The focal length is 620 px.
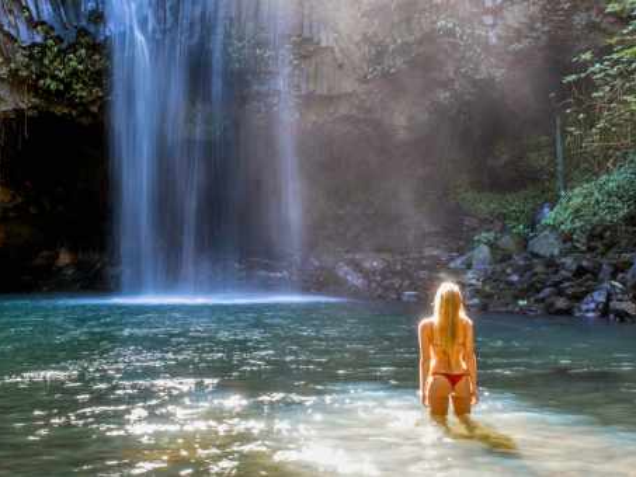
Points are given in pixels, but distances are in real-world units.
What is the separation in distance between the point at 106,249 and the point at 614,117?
63.4 ft

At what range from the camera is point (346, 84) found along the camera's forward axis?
22018 mm

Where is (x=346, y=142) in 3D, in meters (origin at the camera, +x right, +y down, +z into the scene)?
(1.09, -3.75, 24.10)

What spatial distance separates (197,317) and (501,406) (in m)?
9.10

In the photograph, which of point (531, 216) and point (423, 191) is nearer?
point (531, 216)

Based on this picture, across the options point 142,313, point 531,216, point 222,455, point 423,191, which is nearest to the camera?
point 222,455

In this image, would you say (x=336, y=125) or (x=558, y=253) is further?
(x=336, y=125)

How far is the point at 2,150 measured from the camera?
2143cm

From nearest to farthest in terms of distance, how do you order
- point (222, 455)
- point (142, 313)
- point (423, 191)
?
point (222, 455) → point (142, 313) → point (423, 191)

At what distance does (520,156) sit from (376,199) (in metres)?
5.59

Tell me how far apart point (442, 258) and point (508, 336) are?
10.6m

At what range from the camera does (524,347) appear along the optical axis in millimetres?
9216

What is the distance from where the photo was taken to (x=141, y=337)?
1024 centimetres

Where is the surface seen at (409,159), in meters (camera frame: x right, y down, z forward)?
(3.61, -3.15, 24.63)

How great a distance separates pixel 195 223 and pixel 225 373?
17.5 m

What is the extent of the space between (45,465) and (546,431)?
11.6 ft

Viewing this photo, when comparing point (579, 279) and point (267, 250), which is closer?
point (579, 279)

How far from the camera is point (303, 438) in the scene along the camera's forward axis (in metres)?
4.46

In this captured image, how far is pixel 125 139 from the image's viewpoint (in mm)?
21522

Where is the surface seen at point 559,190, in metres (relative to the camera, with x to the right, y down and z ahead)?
(7.95, -1.60, 20.64)

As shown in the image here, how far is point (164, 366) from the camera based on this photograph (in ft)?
24.7

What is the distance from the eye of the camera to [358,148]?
24432 millimetres

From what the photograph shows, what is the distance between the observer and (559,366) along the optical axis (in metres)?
7.63
